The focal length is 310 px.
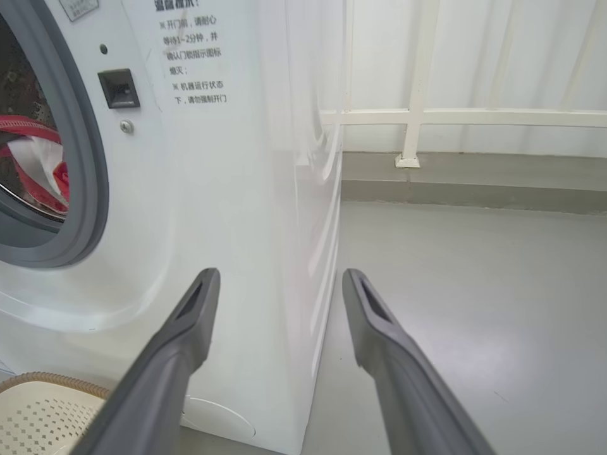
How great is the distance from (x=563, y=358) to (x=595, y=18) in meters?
0.783

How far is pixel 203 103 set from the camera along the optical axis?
15.1 centimetres

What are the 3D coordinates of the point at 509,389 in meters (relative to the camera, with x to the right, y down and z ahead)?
(0.304, 0.240, 0.478)

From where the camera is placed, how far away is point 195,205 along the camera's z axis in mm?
188

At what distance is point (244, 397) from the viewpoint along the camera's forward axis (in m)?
0.312

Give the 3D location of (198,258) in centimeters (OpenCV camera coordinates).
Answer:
(-7.4, 2.2, 21.3)

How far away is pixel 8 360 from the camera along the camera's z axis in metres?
0.431

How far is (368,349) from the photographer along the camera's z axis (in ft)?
0.265

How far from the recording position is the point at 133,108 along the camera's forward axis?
0.179 m

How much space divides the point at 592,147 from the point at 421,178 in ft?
1.684

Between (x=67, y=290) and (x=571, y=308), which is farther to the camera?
(x=571, y=308)

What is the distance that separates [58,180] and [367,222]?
0.707m

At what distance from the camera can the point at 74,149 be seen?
0.655ft

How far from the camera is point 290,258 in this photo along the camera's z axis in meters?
0.230

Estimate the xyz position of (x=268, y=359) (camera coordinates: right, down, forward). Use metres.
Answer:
(-0.030, 0.114, 0.264)

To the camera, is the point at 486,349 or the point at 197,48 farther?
the point at 486,349

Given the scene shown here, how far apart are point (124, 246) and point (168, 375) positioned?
0.226 metres

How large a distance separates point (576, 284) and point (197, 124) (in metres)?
0.790

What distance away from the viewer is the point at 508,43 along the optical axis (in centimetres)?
80.2

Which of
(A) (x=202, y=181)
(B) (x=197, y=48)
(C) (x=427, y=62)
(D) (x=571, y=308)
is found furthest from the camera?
(C) (x=427, y=62)

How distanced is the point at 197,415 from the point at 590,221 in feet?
3.257

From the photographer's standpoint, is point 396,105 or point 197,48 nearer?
point 197,48

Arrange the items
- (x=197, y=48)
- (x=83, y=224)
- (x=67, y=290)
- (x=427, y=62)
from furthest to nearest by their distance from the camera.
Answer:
(x=427, y=62)
(x=67, y=290)
(x=83, y=224)
(x=197, y=48)
